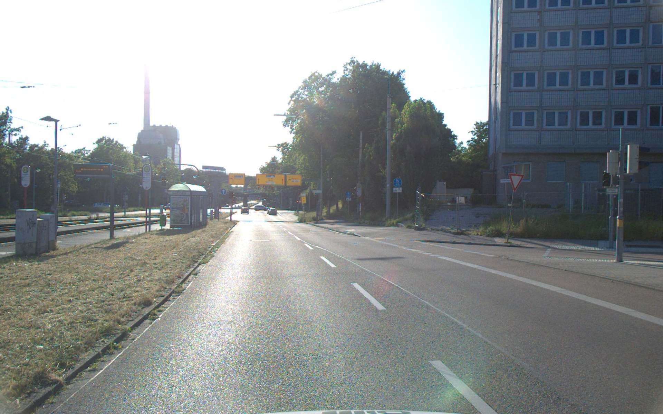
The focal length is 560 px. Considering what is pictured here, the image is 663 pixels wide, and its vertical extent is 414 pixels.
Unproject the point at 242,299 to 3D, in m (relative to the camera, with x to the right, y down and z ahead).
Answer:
(-1.55, 1.51, 9.20)

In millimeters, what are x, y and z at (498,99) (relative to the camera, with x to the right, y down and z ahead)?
(13024, -8011, 44856)

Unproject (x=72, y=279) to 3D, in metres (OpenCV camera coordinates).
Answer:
(-5.41, 1.47, 11.40)

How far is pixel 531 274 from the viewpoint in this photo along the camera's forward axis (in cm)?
1200

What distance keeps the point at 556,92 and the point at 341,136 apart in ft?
140

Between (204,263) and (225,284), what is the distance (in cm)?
432

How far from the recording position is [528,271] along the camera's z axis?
12517mm

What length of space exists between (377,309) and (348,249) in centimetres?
1123

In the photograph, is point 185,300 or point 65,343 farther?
point 185,300

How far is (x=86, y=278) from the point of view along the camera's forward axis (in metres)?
11.5

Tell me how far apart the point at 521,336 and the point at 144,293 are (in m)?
5.90

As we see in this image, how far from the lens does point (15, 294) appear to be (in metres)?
9.41

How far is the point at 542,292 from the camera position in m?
9.62

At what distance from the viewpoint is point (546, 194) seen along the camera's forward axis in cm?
4031

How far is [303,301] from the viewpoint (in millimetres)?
9051

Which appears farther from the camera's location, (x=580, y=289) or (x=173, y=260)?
(x=173, y=260)

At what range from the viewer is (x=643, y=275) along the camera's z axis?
11108 mm

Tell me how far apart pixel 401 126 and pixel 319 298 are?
129 ft

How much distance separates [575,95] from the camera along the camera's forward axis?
39.8 meters

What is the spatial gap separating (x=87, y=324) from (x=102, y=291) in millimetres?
2979

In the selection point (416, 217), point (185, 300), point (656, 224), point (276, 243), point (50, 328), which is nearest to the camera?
point (50, 328)

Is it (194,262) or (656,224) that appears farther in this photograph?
(656,224)

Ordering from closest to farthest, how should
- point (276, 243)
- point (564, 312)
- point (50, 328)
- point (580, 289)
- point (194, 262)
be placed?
point (50, 328) → point (564, 312) → point (580, 289) → point (194, 262) → point (276, 243)
